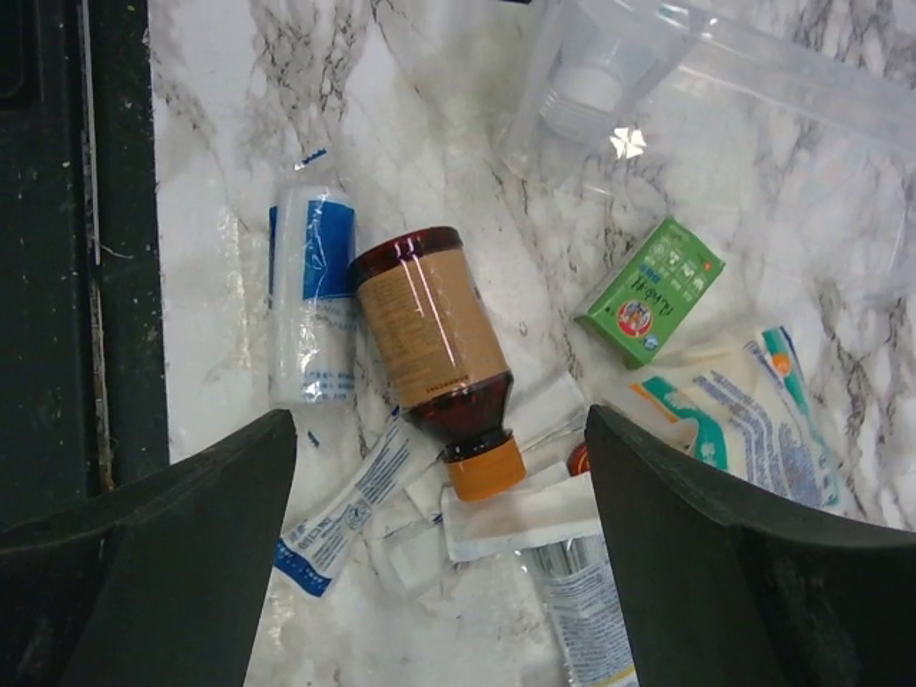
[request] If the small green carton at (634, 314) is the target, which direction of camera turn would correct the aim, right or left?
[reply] right
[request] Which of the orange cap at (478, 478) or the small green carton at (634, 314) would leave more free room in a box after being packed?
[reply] the orange cap
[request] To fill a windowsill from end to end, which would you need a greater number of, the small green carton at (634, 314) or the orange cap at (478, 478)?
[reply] the orange cap
